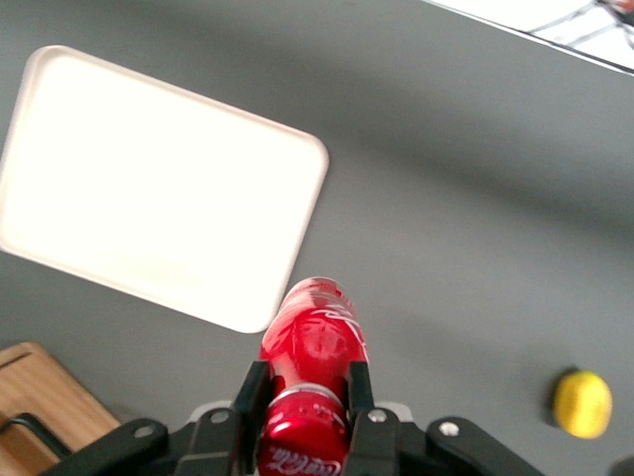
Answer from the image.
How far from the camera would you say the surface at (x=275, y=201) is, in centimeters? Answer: 52.5 cm
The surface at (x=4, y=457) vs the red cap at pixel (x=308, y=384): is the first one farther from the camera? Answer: Yes
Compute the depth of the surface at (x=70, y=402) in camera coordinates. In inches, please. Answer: 20.3 in
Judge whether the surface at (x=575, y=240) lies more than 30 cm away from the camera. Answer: Yes
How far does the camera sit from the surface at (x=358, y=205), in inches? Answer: 20.7 in
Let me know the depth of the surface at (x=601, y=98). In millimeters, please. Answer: 509 mm
